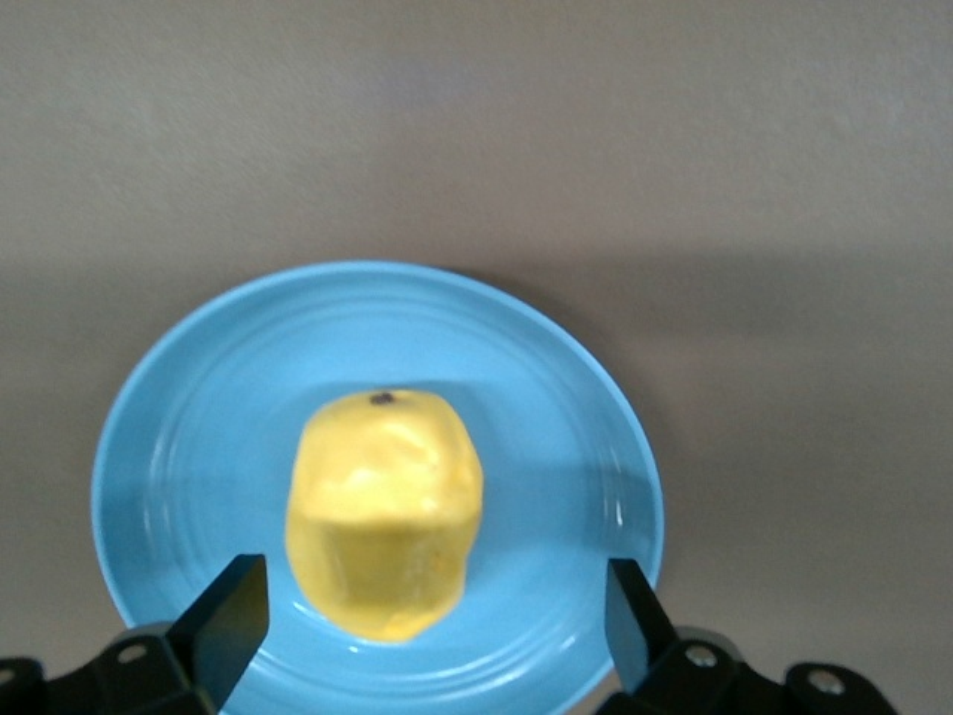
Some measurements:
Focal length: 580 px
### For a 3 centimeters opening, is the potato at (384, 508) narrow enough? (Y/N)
N

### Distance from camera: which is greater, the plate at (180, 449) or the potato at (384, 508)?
It would be the plate.

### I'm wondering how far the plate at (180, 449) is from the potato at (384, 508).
Estimated: 91 millimeters.

